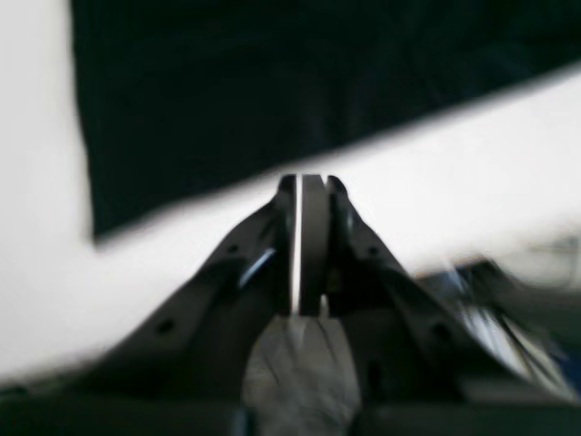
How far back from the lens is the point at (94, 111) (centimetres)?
24.2

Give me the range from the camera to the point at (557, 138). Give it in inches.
6.9

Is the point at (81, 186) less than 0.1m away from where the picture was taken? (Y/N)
N

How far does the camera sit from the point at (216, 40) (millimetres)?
223

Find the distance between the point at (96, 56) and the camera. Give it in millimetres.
247

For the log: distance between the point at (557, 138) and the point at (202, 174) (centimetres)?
20.9

